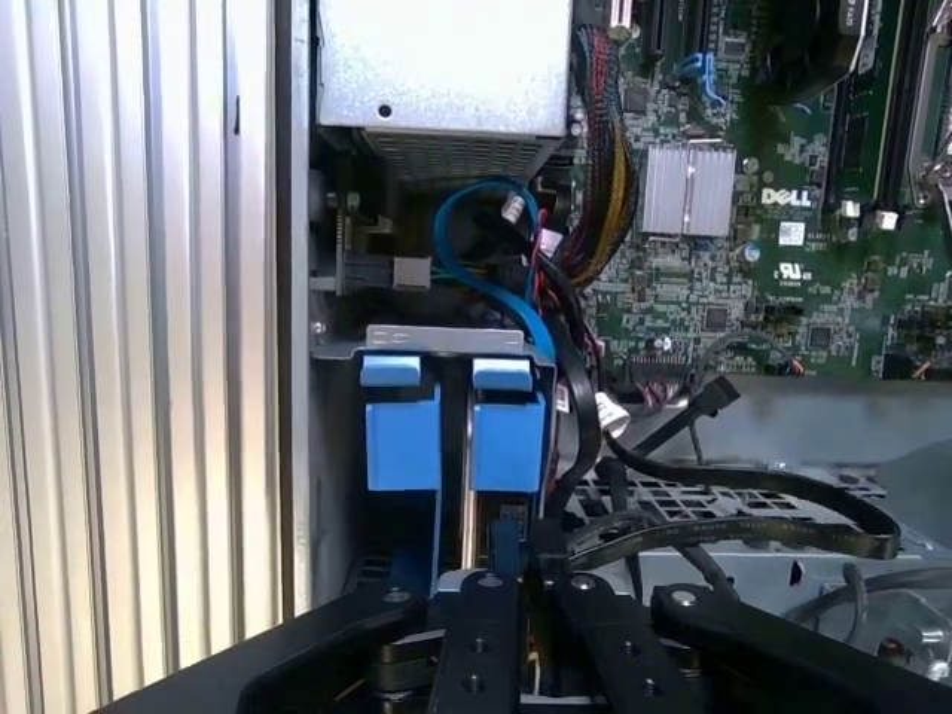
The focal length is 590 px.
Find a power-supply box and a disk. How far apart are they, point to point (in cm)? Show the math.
Power-supply box: at (446, 58), depth ≈ 14.4 cm
Disk: at (402, 423), depth ≈ 16.7 cm
Difference across the image ≈ 9.3 cm
Depth difference = 16.7 - 14.4 = 2.3 cm
Distance = √(difference across the image² + depth difference²) = √(9.3² + 2.3²) = 9.6 cm
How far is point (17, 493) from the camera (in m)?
0.321
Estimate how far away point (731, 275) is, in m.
0.301
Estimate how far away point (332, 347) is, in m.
0.171
